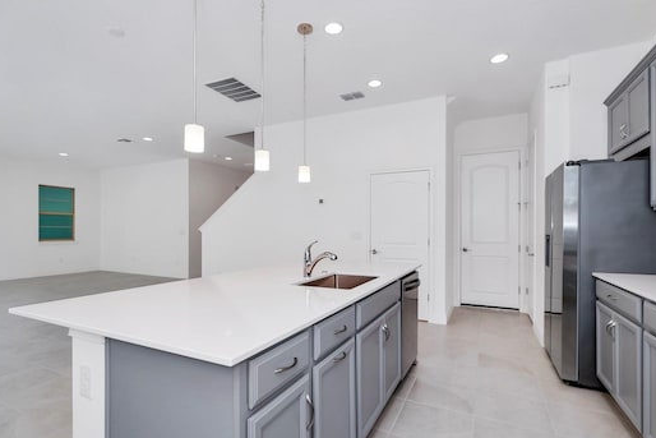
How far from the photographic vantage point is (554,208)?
120 inches

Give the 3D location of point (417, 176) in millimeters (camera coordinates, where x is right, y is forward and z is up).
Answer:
(1194, 4672, 554)

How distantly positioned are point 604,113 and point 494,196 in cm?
203

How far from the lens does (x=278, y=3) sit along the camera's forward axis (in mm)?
2674

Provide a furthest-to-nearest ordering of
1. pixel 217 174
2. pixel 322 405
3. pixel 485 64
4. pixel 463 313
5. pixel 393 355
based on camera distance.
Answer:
pixel 217 174
pixel 463 313
pixel 485 64
pixel 393 355
pixel 322 405

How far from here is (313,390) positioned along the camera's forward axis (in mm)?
1362

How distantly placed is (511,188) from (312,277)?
4.05 m

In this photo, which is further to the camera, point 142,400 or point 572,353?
point 572,353

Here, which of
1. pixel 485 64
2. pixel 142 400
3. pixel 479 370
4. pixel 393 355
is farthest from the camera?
pixel 485 64

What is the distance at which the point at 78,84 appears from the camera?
4106 mm

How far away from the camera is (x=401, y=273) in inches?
105

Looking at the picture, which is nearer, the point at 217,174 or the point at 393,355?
the point at 393,355

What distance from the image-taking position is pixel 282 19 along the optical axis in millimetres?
2889

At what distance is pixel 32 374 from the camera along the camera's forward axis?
8.96 feet

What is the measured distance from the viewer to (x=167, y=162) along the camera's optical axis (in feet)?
28.4

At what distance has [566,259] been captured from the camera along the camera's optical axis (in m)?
2.85

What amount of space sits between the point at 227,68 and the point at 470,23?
94.6 inches

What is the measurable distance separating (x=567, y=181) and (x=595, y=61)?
1.65 metres

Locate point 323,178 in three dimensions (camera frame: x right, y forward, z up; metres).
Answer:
(-0.08, 5.31, 0.62)

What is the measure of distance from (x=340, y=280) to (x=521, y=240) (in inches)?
144

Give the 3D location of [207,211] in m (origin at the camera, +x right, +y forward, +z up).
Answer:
(-3.23, 8.98, 0.19)

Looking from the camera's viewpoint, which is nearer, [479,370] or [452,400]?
[452,400]

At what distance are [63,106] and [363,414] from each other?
5670mm
